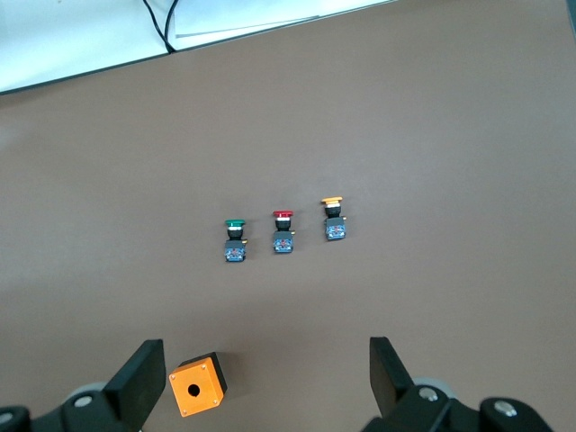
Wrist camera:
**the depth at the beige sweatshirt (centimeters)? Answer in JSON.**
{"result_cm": null}

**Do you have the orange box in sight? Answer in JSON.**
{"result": true}

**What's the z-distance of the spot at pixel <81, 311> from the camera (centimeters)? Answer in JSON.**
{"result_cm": 69.5}

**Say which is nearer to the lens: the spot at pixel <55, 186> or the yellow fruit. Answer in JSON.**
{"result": null}

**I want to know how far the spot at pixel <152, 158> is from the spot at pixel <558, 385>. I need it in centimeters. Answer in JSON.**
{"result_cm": 88.2}

